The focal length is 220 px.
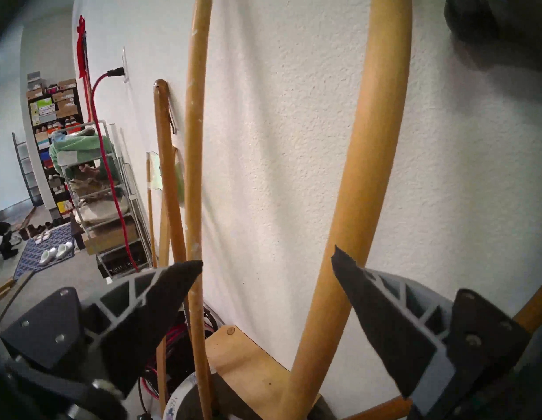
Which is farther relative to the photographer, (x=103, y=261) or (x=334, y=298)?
(x=103, y=261)

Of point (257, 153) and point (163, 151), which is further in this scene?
point (163, 151)

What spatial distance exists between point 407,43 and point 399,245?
0.189 metres

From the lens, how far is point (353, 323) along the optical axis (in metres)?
0.311

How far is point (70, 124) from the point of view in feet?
7.821

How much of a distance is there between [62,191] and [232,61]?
12.047 feet

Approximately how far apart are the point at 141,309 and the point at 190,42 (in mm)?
309

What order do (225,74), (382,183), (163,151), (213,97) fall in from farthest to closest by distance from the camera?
(163,151)
(213,97)
(225,74)
(382,183)

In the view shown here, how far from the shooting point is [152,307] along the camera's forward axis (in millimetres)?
71

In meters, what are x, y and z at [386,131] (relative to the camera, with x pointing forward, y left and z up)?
(0.123, -0.070, 0.047)

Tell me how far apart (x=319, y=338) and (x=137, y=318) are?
0.141 metres

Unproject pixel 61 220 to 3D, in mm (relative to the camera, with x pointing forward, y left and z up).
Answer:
(2606, 3053, -157)

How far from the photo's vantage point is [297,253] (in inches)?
13.53

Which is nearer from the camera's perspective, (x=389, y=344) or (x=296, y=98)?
(x=389, y=344)

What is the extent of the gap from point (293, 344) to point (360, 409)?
206 millimetres

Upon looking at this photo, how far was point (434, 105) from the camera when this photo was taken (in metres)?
0.156

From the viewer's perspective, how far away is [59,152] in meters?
0.831

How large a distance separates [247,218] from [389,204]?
25.5 cm

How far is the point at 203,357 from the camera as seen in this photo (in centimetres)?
38.2

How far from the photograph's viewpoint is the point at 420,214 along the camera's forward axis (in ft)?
0.646

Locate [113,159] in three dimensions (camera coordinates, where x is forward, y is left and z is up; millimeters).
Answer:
(1032, 836, 266)

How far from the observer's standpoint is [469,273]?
178 mm

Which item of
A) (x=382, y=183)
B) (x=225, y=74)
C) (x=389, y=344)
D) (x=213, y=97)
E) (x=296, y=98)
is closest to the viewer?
(x=389, y=344)
